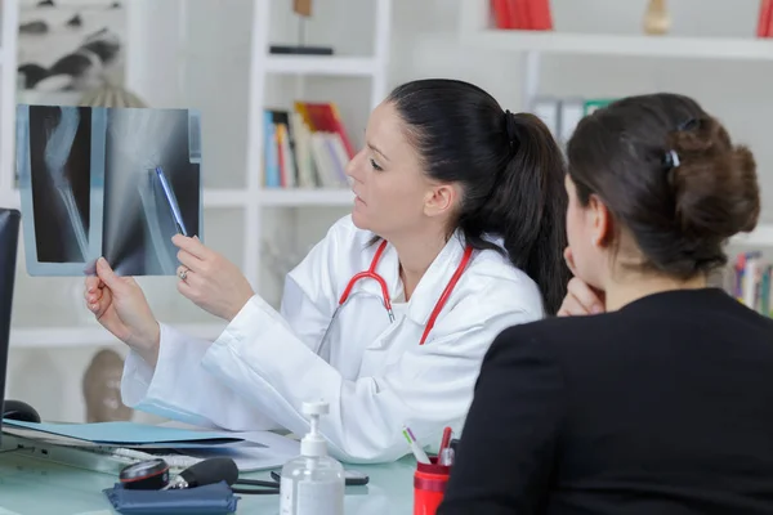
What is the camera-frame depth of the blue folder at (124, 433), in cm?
293.8
